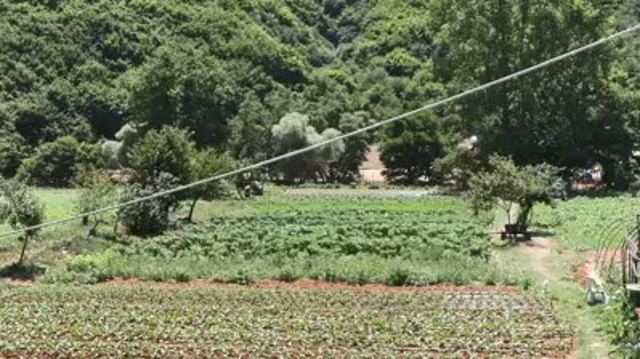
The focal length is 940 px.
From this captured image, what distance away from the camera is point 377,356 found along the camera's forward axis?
17398 millimetres

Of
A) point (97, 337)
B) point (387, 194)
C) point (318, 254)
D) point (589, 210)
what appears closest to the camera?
point (97, 337)

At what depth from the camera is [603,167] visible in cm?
5232

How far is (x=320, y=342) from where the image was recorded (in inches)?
739

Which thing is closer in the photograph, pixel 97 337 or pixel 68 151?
pixel 97 337

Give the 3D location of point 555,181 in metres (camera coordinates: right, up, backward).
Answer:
(11.48, -0.11, -45.92)

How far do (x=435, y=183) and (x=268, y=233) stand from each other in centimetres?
2527

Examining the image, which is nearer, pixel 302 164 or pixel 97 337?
pixel 97 337

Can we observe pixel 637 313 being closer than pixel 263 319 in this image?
Yes

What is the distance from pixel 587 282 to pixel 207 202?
83.9 ft

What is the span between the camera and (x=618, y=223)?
35257 millimetres

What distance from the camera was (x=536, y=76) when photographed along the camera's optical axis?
2119 inches

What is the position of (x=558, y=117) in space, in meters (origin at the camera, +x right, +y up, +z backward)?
(13.41, 3.48, -52.85)

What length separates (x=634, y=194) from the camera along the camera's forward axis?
4820 centimetres

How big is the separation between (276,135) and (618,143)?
20.9 meters

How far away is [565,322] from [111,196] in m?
18.2

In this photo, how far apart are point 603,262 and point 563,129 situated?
27.6 meters

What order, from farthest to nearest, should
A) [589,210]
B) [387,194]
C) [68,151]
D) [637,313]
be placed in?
[68,151], [387,194], [589,210], [637,313]

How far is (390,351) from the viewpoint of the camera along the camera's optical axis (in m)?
17.7

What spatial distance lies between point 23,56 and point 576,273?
56.9m

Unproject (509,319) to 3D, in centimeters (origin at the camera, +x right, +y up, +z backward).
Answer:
(405, -300, -2026)

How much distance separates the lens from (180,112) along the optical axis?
61182 millimetres

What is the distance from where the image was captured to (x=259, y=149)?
61675 millimetres
